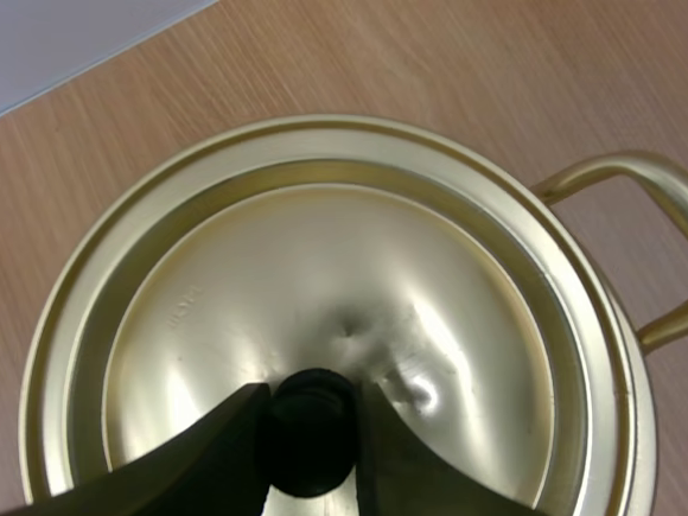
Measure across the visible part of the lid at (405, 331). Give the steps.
Real size ≈ 16.4 cm
Edges: (55, 291), (614, 355)
Size in pixels = √((614 − 55)² + (355 − 291)²) = 563 px
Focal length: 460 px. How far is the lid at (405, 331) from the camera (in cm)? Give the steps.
Depth = focal length × real size / size in pixels = 460 × 16.4 / 563 = 13.4 cm
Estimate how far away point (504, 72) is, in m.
0.207
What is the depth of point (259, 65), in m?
0.217
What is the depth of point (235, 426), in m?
0.099
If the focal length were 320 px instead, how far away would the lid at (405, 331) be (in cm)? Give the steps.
Depth = focal length × real size / size in pixels = 320 × 16.4 / 563 = 9.3 cm
